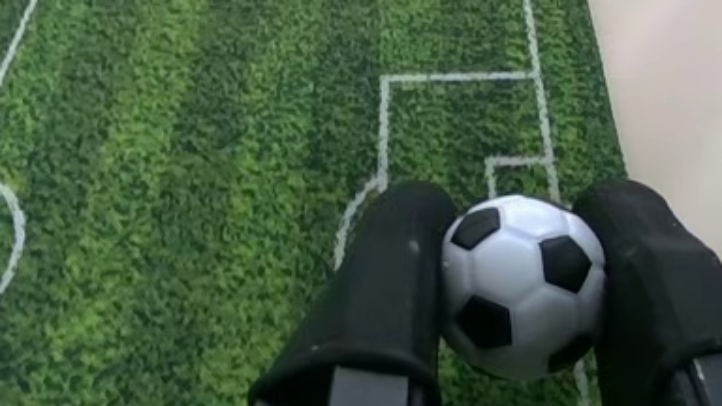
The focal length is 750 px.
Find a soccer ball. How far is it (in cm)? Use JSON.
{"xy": [521, 286], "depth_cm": 8.0}
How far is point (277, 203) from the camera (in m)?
0.135
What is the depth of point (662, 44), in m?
0.155
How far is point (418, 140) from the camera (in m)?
0.142
